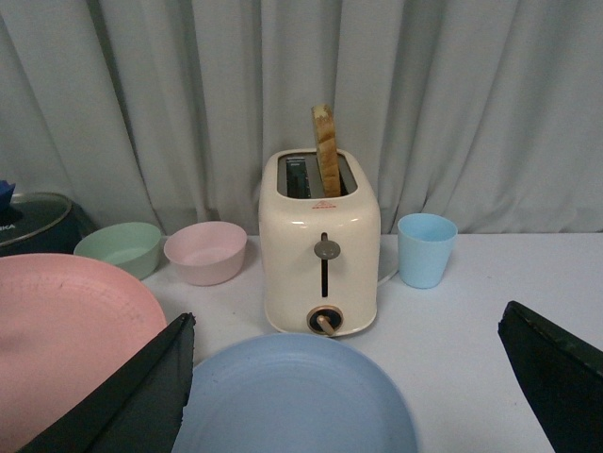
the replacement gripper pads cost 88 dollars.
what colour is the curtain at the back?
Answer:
the curtain is grey.
Straight-line distance, the blue plate @ [293, 397] to the spot at pixel [153, 100]?
Answer:
about 16.3 inches
Less than 10 inches between the lens and the spot at pixel [447, 251]?
Answer:
no
At what distance from the camera does the blue plate @ [293, 397] appear?
Answer:
about 14.2 inches
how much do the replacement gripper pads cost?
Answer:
88 dollars
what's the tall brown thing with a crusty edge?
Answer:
a slice of bread
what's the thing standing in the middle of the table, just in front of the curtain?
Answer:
a toaster
